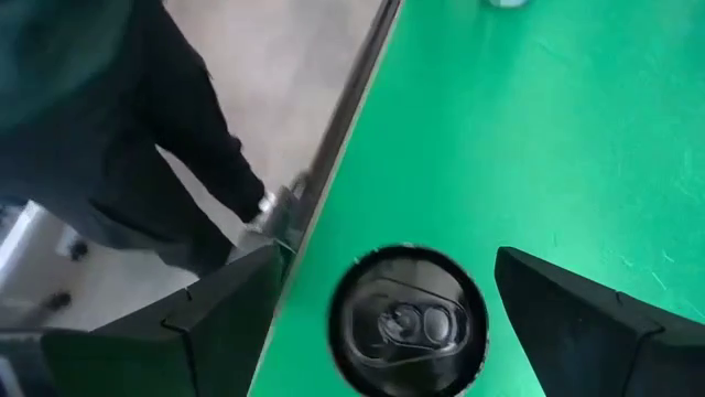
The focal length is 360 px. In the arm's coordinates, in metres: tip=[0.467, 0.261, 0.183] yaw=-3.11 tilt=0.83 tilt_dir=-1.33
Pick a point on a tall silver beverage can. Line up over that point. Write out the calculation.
Tall silver beverage can: at (410, 321)
Where the gripper would land: (397, 273)
Error right in the picture: about 0.004 m
Error up in the picture: about -0.016 m
Picture right, in the arm's axes = (cos(yaw), sin(yaw)) = (cos(-3.11), sin(-3.11)) = (-1.000, -0.032)
Picture up, in the arm's axes = (-sin(yaw), cos(yaw)) = (0.032, -1.000)
Move = error right * picture right + error up * picture up = 0.004 * (-1.000, -0.032) + (-0.016) * (0.032, -1.000) = (-0.005, 0.016) m
Goal = tip + move = (0.467, 0.261) + (-0.005, 0.016) = (0.462, 0.277) m
Distance to move = sqrt((-0.005)^2 + 0.016^2) = 0.017 m
Lined up to begin with (within 0.02 m)? 0.017 < 0.02, so yes
